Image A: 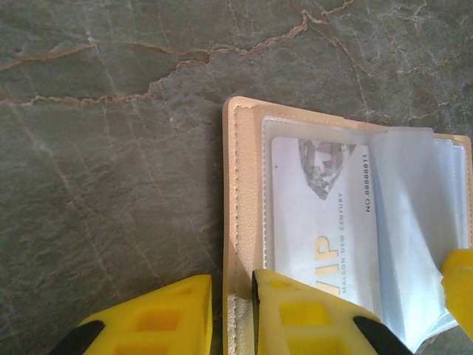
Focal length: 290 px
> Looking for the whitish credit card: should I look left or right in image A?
Right.
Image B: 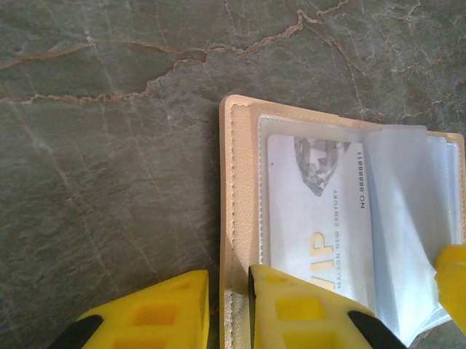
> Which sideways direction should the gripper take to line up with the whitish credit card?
Right.
